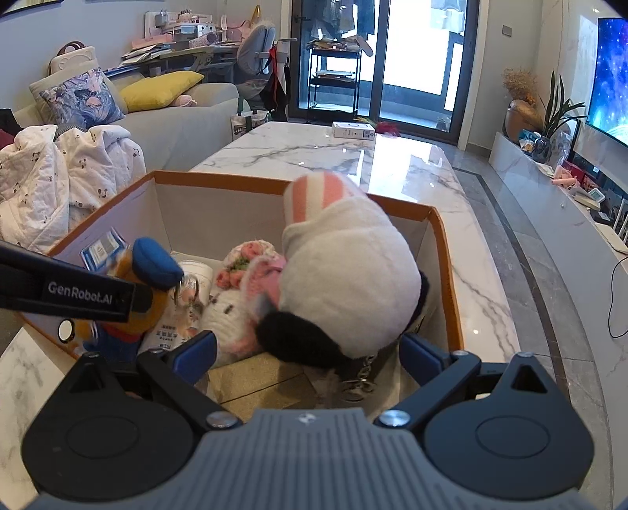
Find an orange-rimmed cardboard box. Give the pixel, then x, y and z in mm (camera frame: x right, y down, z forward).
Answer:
(219,184), at (-89, -79, 276)

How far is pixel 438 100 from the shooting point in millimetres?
2382

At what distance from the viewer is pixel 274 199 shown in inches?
10.75

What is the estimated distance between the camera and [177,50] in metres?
1.48

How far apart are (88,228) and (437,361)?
0.28 metres

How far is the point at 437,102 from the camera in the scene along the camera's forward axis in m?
2.40

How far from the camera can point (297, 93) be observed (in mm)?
2483

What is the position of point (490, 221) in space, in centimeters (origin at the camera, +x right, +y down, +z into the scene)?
(95.7, -23.0, 133.1)

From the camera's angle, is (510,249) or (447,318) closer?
(447,318)

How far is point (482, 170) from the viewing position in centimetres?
194.7

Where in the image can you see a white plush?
[345, 283]

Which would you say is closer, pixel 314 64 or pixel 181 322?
pixel 181 322

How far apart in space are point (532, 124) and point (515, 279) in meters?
1.40

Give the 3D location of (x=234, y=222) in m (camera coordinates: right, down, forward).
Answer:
(-0.077, -0.044, 0.298)

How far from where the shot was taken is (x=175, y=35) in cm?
146.9

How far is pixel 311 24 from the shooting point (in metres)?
2.21

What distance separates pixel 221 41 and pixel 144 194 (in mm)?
2360

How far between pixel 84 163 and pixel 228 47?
135.9 cm

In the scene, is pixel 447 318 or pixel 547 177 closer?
pixel 447 318
